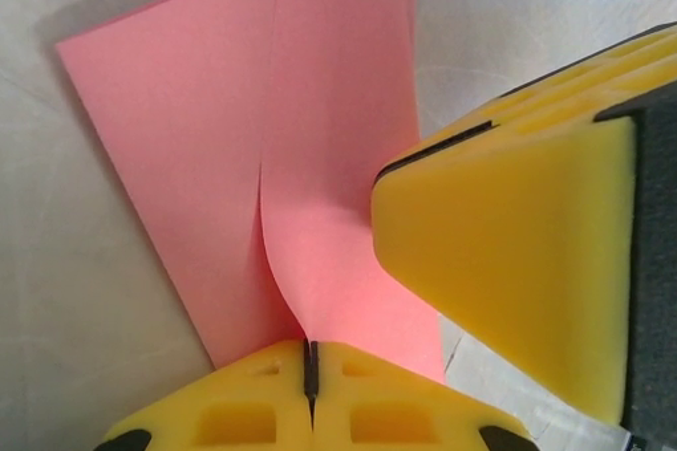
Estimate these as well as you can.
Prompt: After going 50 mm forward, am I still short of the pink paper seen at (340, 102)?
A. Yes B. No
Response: B

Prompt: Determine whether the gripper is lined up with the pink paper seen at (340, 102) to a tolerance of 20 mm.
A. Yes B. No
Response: B

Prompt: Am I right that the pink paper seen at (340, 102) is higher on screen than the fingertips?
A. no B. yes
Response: B

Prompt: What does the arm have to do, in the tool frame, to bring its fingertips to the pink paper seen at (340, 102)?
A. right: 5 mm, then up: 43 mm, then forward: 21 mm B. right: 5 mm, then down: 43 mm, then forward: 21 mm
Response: A

